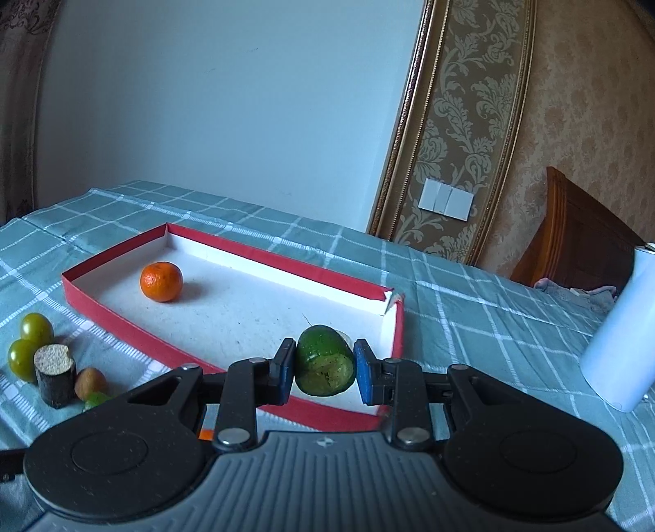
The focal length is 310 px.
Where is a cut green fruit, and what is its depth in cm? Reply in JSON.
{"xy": [324, 366], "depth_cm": 12.2}
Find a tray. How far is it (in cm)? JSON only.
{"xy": [244, 298], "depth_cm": 32.8}
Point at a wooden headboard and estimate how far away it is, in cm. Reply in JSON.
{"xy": [581, 246], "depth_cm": 91.0}
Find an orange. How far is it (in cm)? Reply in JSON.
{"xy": [160, 278], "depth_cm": 27.0}
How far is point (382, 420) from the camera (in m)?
0.19
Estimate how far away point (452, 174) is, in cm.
81.6
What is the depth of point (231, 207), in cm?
61.7
